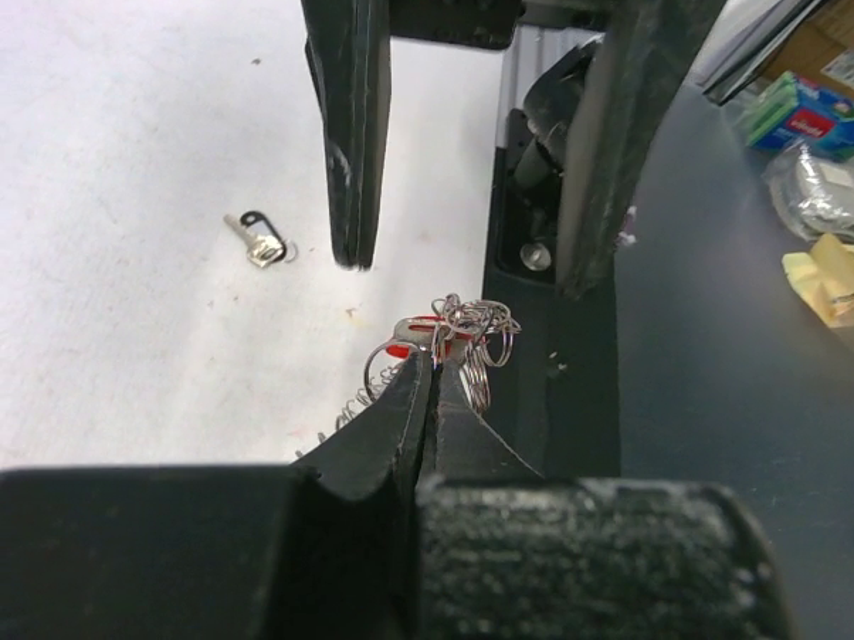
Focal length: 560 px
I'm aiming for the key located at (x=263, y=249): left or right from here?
Going by the photo, left.
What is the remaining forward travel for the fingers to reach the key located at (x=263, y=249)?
The key located at (x=263, y=249) is 22.4 cm ahead.
